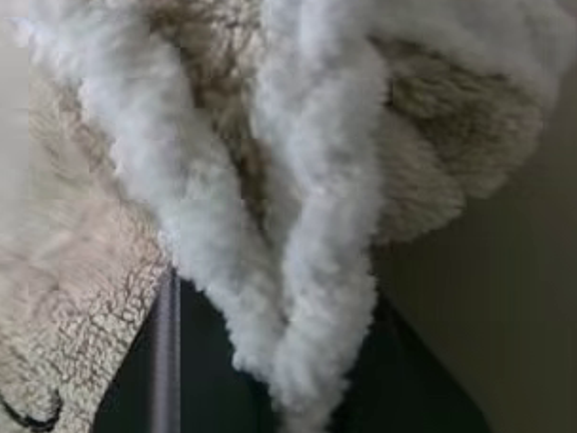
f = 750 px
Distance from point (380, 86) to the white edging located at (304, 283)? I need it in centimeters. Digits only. 1.7
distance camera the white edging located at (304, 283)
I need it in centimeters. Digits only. 6.3
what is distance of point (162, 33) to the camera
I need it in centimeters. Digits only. 7.1
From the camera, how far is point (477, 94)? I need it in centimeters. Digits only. 7.5
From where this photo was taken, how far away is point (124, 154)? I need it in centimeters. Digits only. 6.6
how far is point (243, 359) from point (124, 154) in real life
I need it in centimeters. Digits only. 2.1
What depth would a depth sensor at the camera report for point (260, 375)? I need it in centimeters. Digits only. 6.3
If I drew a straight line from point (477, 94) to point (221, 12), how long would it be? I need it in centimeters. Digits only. 2.6
